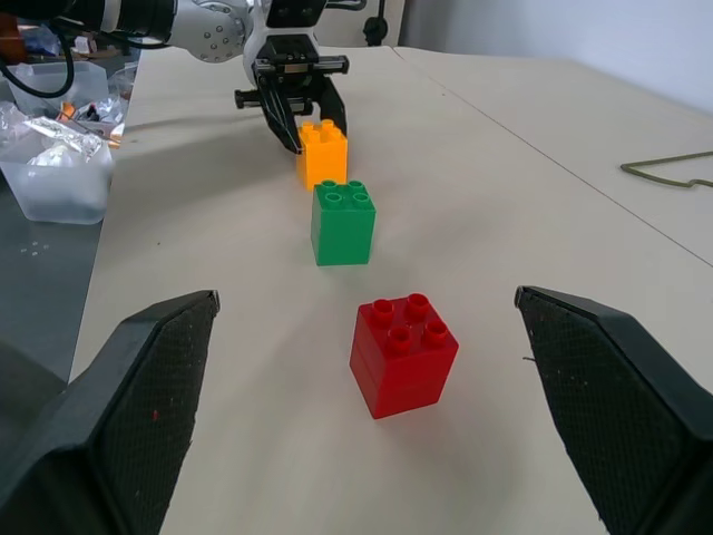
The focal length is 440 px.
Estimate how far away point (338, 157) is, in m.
0.32
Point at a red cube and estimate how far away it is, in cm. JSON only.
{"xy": [404, 348], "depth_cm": 16.2}
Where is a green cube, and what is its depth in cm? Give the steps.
Position in the image: (342, 208)
Endpoints: (342, 264), (345, 185)
Span in the image = sqrt((345 - 342)**2 + (264 - 185)**2) = 79 px
Actual span ~ 4.7 cm
Distance from the camera = focal length * actual span / span in the image = 440 * 4.7 / 79 = 26.2 cm
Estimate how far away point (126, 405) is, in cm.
6.1
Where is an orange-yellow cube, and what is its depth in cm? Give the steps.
Position in the image: (323, 158)
Endpoints: (301, 154), (347, 154)
Span in the image = 347 - 301 = 46 px
Actual span ~ 3.3 cm
Distance from the camera = focal length * actual span / span in the image = 440 * 3.3 / 46 = 31.6 cm
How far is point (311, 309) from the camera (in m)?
0.23
